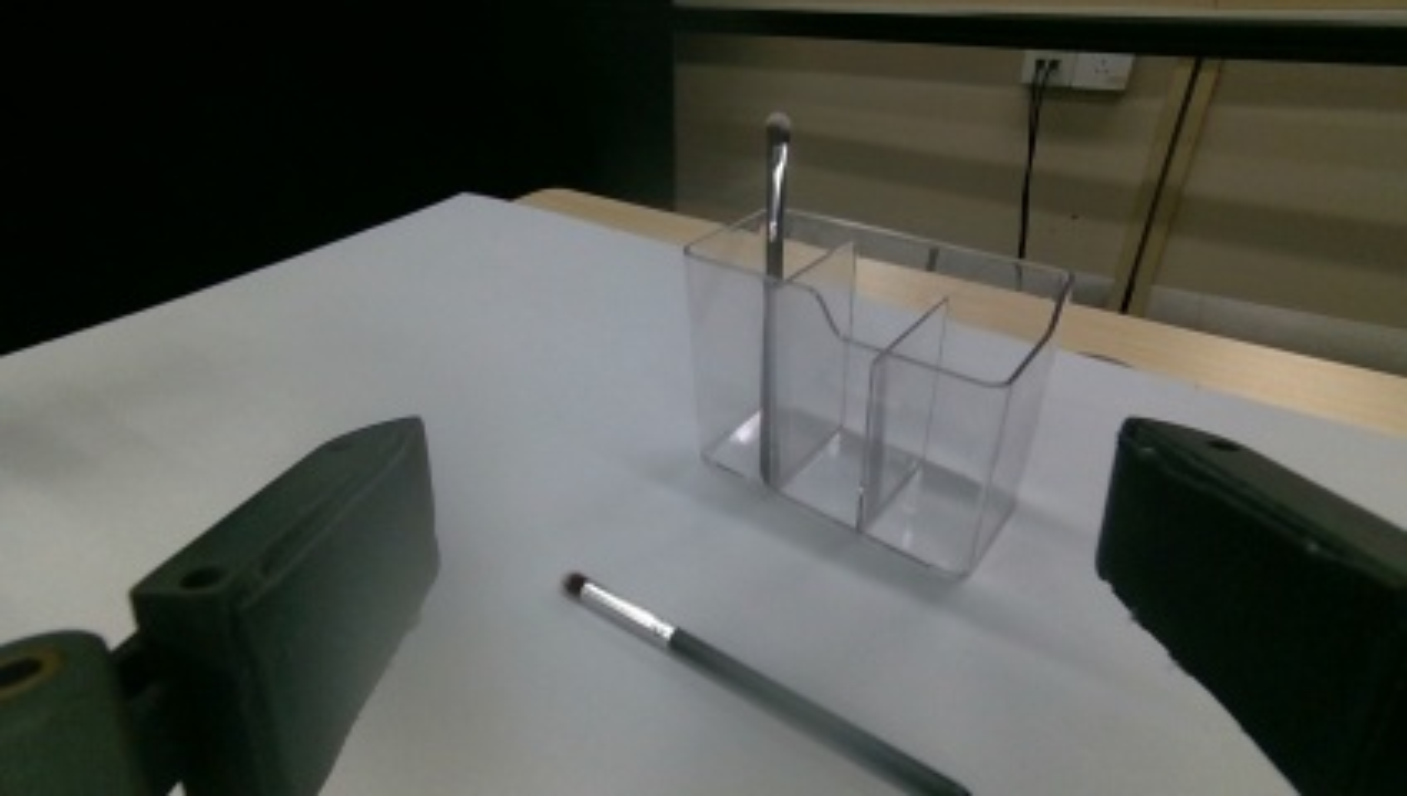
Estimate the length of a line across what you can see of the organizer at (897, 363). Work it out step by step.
Actual size ≈ 11.5 cm
Edges: (816, 512), (887, 229)
Apparent size = sqrt((887 - 816)^2 + (512 - 229)^2) = 292 px
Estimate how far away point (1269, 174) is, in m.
1.183
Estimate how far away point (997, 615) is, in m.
0.249
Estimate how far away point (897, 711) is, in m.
0.222
